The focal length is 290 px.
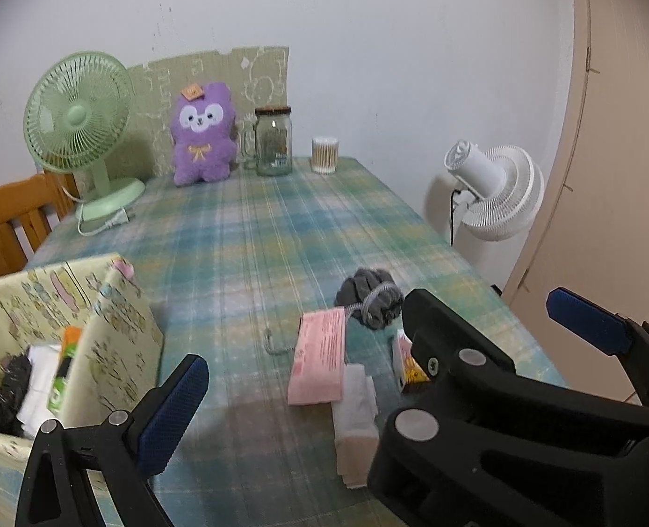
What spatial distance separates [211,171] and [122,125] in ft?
0.676

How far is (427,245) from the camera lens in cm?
37.1

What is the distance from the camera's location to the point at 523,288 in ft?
3.590

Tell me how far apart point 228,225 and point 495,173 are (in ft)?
2.052

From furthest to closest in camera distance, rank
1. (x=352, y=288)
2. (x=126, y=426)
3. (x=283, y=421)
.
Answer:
1. (x=352, y=288)
2. (x=283, y=421)
3. (x=126, y=426)

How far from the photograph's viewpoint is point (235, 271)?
0.310m

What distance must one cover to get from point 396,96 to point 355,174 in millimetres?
268

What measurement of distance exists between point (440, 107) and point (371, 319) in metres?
0.693

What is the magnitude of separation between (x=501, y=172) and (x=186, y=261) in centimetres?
72.3

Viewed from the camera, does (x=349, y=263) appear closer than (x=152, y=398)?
No

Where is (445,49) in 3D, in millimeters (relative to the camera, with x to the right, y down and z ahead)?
(317, -570, 556)

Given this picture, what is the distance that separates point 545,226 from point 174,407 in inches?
51.45

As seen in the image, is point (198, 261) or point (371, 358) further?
point (198, 261)

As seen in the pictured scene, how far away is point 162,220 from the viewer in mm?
403

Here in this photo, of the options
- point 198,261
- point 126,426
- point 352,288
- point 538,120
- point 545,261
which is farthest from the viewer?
point 545,261

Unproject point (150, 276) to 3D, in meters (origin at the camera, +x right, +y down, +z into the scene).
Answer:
(-0.207, 0.013, 0.298)

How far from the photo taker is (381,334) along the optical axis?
249 millimetres

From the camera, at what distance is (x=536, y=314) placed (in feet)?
3.374

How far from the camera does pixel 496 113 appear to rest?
27.70 inches

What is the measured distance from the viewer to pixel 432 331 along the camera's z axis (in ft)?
0.255

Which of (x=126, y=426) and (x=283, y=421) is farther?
(x=283, y=421)

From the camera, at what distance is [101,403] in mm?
104

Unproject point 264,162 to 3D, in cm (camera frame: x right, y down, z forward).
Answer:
(-11.6, -19.8, 52.9)
